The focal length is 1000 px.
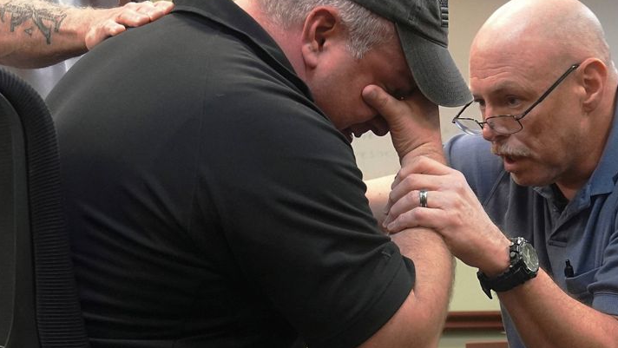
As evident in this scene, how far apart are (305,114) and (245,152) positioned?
93 millimetres

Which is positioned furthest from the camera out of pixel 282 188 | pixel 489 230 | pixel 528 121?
pixel 528 121

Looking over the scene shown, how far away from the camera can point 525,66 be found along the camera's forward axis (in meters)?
1.81

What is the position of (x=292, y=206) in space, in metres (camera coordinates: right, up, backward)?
(-0.02, -0.04, -1.13)

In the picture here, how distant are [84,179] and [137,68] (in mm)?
153

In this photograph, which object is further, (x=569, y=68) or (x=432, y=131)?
(x=569, y=68)

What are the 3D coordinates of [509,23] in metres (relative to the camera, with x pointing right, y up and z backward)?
(0.38, 0.28, -1.84)

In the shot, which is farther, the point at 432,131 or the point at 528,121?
the point at 528,121

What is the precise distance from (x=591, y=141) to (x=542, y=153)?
0.09 m

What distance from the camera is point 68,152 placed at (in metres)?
1.18

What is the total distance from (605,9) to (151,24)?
3540mm

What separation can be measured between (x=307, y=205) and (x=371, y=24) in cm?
34

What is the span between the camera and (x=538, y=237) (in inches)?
73.5

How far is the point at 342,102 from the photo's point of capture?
55.5 inches

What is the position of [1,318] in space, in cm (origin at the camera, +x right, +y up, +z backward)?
(-35, -16, -115)

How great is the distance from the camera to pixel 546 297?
149 cm

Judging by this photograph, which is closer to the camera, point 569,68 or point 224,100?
point 224,100

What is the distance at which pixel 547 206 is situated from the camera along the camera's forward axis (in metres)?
1.88

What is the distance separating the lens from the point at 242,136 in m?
1.14

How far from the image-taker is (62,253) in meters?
1.10

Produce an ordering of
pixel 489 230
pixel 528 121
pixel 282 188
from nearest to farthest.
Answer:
pixel 282 188 < pixel 489 230 < pixel 528 121

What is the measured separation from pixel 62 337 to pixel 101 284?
0.27 feet

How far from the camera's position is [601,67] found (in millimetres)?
1817
